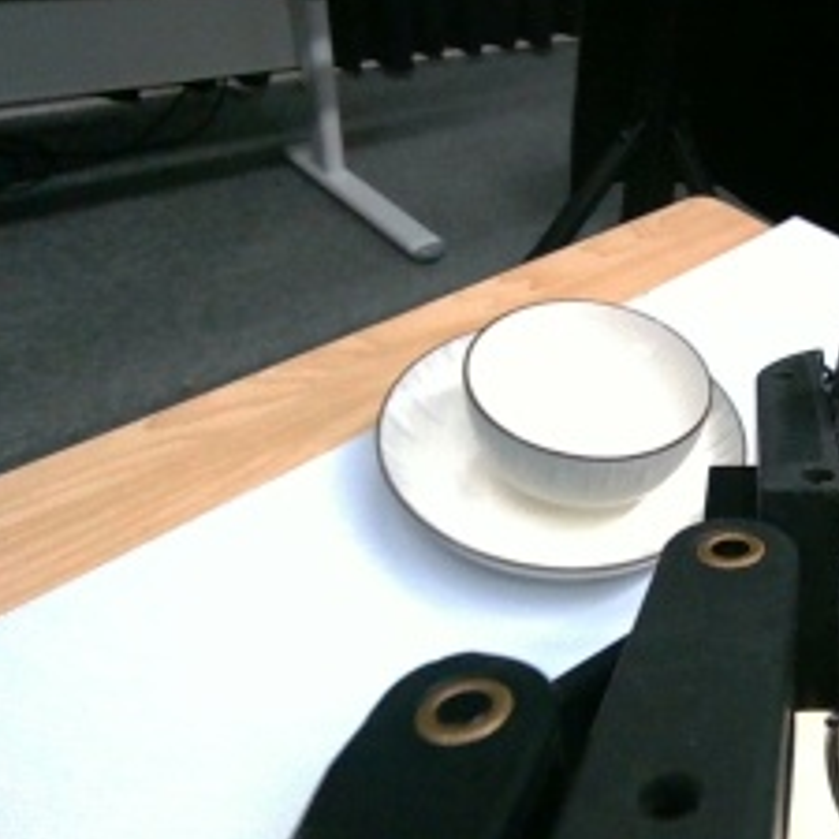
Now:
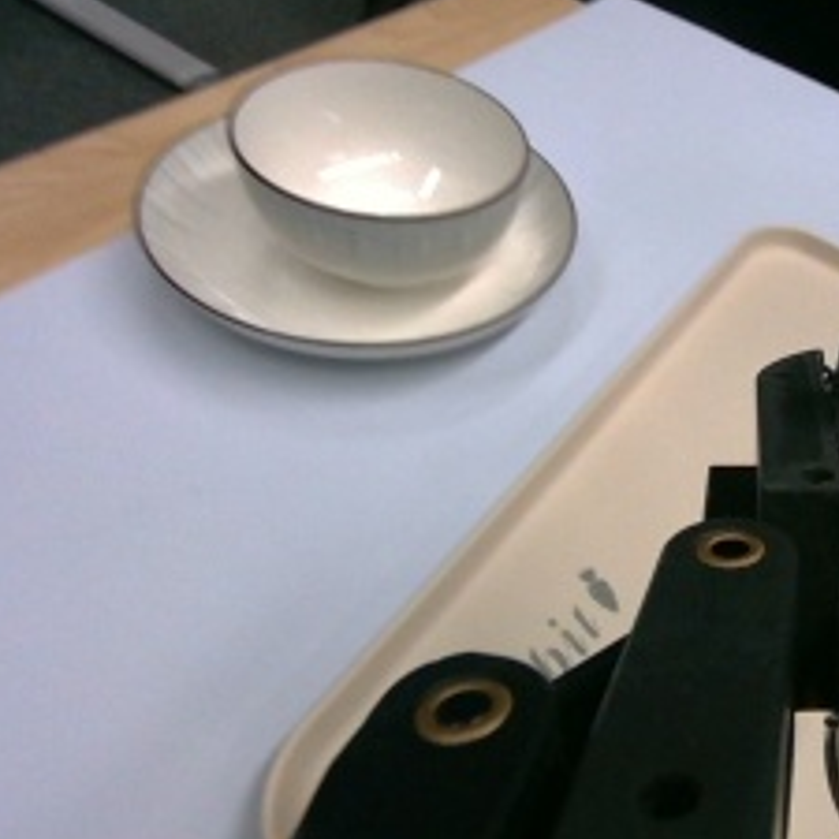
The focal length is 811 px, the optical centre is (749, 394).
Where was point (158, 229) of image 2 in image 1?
[390, 437]
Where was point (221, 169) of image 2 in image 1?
[449, 385]
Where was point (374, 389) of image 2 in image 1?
[547, 603]
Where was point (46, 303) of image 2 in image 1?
[295, 496]
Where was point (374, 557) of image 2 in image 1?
hidden
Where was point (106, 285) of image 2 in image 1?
[342, 481]
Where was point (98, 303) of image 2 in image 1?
[334, 499]
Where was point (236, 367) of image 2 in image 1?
[433, 570]
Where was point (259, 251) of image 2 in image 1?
[467, 460]
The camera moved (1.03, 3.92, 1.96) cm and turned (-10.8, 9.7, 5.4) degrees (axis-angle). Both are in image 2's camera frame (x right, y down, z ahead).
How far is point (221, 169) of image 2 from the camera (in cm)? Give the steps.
Same point in image 1: (449, 385)
Lens distortion: small
Corrected for the turn = (449, 385) rotated by (10.8, -9.7, -5.4) degrees = (266, 261)
Shift in y = 261 - 169 = 92 px
Pixels from centre = 261 - 394 = -133 px
Depth = (focal length * move down - pixels from centre * move ahead) / shift = (811 * 3.92 - (-133) * 1.96) / 92 = (3179.12 - (-260.68)) / 92 = 3439.8 / 92 = 37.4 cm
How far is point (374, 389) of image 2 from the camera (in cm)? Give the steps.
Same point in image 1: (547, 603)
Lens distortion: small
Corrected for the turn = (547, 603) rotated by (10.8, -9.7, -5.4) degrees = (417, 478)
Shift in y = 478 - 389 = 89 px
Pixels from centre = 478 - 394 = 84 px
Depth = (focal length * move down - pixels from centre * move ahead) / shift = (811 * 3.92 - 84 * 1.96) / 89 = (3179.12 - 164.64) / 89 = 3014.48 / 89 = 33.9 cm
